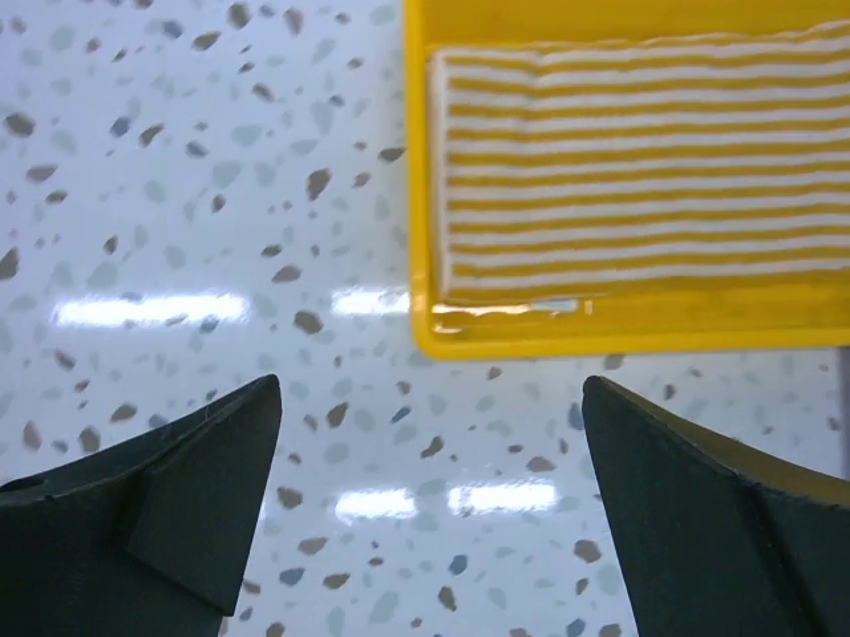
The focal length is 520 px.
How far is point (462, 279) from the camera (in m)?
0.349
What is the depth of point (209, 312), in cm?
37.8
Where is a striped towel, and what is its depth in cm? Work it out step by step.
Position in the image: (671, 162)
Opposite edges: (637, 43), (653, 290)
Apparent size = sqrt((653 - 637)^2 + (290 - 43)^2) = 248 px
Actual size: about 18.0 cm
Depth = focal length * actual size / apparent size = 520 * 18.0 / 248 = 37.7 cm
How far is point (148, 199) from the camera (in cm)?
37.7
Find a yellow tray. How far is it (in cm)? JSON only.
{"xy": [794, 312], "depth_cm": 39.5}
